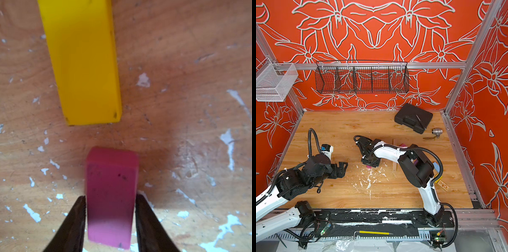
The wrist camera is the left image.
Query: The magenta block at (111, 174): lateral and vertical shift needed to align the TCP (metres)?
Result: left: 0.001 metres and up: 0.030 metres
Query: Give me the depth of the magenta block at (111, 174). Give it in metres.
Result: 0.077 metres
